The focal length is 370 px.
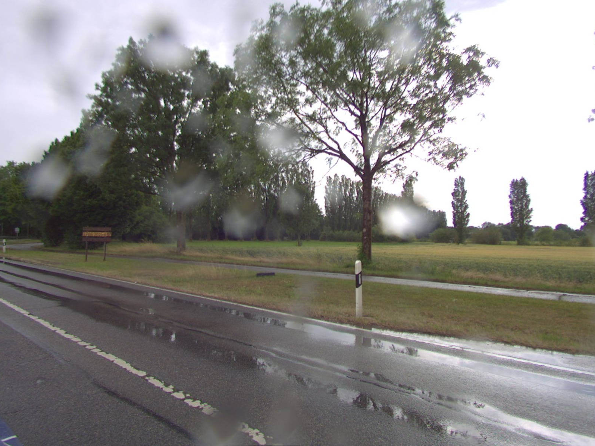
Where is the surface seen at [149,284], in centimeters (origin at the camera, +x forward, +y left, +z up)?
(1084, 443, -180)

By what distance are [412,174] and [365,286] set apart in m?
11.9

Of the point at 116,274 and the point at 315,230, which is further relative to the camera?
the point at 315,230

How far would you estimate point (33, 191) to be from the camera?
2915 cm

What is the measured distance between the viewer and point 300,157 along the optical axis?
19.1m

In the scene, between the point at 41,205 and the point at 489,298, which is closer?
the point at 489,298

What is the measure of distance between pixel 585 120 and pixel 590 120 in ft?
0.61

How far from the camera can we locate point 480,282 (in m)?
13.5

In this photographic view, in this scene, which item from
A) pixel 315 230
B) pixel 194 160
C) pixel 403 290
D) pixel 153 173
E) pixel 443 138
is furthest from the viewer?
pixel 315 230

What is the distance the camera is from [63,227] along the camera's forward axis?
3316 centimetres

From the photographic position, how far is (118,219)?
1235 inches

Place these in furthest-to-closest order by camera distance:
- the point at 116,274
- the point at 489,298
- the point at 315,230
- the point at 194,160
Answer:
the point at 315,230 > the point at 194,160 > the point at 116,274 > the point at 489,298

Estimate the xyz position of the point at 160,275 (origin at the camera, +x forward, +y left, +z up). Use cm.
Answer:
(1426, 537, -200)

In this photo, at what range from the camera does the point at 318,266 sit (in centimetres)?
1827

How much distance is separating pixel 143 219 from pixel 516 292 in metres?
66.5

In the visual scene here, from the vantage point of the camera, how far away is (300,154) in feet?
62.2

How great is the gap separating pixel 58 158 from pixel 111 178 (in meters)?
8.56

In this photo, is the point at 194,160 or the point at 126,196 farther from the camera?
the point at 126,196

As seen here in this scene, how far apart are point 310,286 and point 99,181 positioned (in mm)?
20530

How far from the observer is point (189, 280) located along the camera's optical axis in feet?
41.7

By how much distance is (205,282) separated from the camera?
40.9 feet

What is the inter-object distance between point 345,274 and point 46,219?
2986 centimetres

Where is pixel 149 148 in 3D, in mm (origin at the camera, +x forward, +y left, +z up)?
(22789, 9317, 4544)
